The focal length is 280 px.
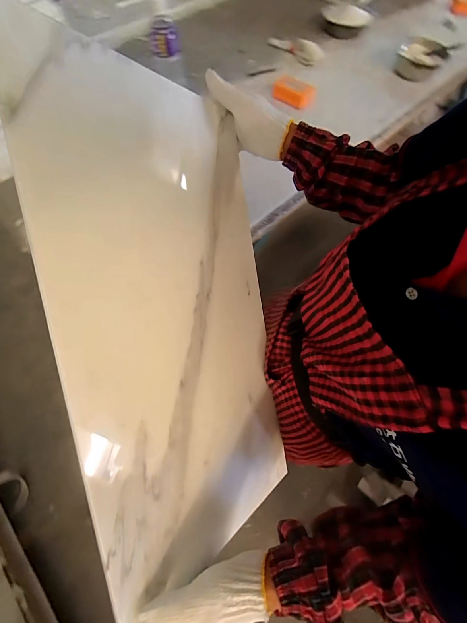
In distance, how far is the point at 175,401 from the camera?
326 mm

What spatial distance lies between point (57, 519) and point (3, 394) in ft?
1.772

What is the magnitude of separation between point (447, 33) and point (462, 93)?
0.251 m

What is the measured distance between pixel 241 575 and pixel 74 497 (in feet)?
3.730

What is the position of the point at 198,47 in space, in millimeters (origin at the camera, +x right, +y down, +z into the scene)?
(-103, -784, 825)

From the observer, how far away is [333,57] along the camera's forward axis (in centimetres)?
81.3

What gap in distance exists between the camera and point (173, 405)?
323 millimetres

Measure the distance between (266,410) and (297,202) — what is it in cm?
43.5

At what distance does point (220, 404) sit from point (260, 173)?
0.526 metres

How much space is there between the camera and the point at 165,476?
12.12 inches

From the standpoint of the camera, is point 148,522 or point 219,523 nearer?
point 148,522

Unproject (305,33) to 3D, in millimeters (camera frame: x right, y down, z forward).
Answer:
(227, -875, 878)

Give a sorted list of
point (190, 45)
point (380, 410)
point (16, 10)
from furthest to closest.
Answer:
point (190, 45), point (16, 10), point (380, 410)

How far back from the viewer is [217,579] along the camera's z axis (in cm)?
27.2

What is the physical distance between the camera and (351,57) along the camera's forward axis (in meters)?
0.814

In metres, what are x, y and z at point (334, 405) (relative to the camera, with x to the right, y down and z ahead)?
(0.100, 0.093, 0.272)

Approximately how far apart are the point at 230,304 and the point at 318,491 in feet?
3.183

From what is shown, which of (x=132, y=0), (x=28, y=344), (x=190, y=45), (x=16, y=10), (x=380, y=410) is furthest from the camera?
(x=28, y=344)

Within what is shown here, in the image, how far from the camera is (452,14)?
37.88 inches

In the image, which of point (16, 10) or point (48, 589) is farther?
point (48, 589)

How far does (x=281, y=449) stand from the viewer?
47.6cm

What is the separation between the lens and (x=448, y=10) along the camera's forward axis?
3.182 ft

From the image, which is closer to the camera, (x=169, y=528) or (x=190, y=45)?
(x=169, y=528)
